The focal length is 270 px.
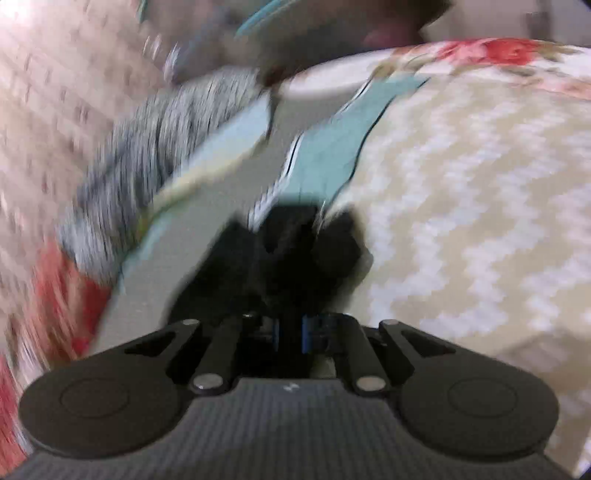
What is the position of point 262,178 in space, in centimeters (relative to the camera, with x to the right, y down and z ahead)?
(-3.1, -6.6, 30.6)

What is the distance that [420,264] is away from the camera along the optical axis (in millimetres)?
130

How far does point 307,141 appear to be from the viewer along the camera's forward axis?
0.268m

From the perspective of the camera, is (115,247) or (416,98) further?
(115,247)

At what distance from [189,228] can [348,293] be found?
0.932 feet

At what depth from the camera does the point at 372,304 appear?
0.449 feet

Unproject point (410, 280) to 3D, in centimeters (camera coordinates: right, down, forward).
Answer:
(6.1, 2.2, 12.9)

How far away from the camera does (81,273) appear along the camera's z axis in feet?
1.439

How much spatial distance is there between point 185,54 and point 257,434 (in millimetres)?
1051

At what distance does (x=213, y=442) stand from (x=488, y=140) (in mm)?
190

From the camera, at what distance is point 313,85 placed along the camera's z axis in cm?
38.6

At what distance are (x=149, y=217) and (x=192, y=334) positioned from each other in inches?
19.49

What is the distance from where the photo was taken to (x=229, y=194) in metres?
0.342

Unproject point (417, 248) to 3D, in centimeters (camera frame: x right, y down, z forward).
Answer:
(6.8, 0.6, 13.6)

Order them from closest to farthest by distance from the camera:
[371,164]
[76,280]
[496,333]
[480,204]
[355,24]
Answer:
[496,333], [480,204], [371,164], [355,24], [76,280]

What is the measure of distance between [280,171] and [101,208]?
16.63 inches

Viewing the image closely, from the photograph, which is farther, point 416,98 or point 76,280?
point 76,280

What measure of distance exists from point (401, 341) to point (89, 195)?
25.66 inches

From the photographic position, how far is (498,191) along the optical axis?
0.114 m

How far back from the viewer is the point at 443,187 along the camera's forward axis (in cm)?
14.1

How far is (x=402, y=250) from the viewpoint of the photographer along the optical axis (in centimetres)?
14.1

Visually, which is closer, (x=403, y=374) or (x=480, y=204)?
(x=403, y=374)

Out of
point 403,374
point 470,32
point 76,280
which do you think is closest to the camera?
point 403,374
